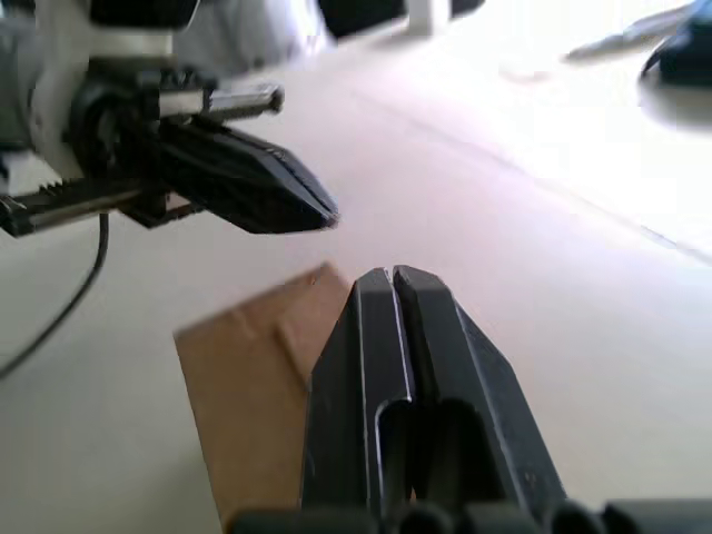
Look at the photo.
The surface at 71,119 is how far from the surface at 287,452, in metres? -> 0.139 m
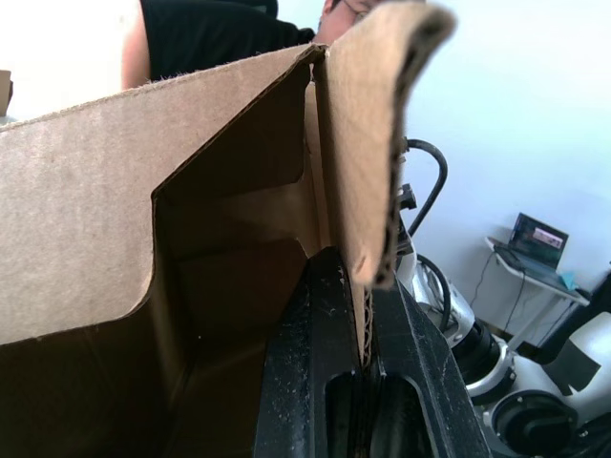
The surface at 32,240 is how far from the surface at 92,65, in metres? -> 1.002 m
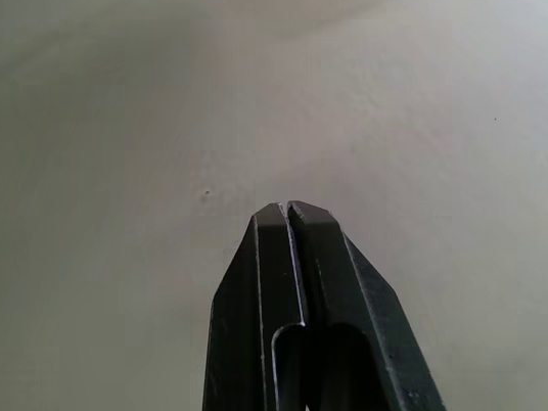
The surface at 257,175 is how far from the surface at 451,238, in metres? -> 0.068 m
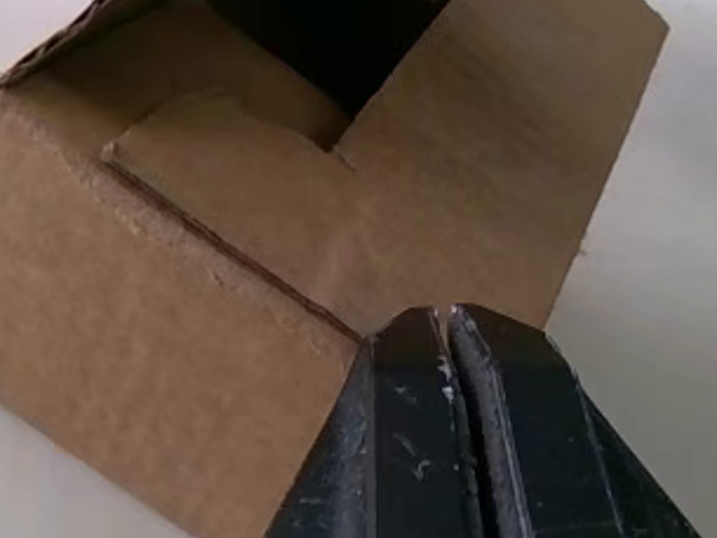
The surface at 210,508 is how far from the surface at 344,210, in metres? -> 0.048 m
